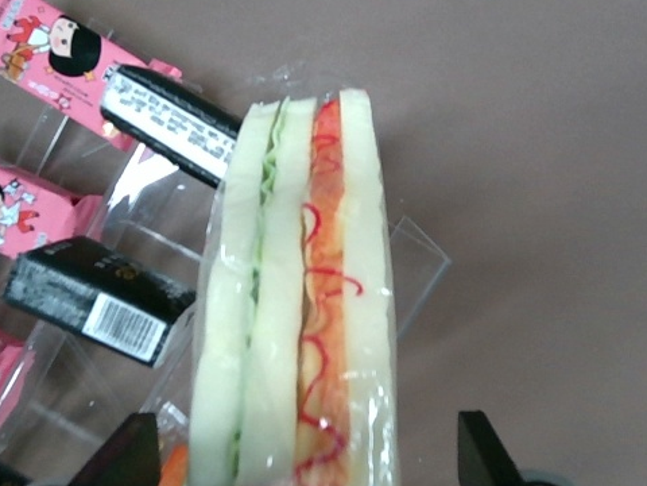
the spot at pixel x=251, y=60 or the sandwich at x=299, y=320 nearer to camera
The sandwich at x=299, y=320
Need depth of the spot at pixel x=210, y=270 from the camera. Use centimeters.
15.5 cm
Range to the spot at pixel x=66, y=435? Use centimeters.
40.0 cm
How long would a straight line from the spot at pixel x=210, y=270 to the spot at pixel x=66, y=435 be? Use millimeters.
325 mm
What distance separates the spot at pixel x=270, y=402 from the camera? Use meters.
0.129 m
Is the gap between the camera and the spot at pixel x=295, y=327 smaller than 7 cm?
No
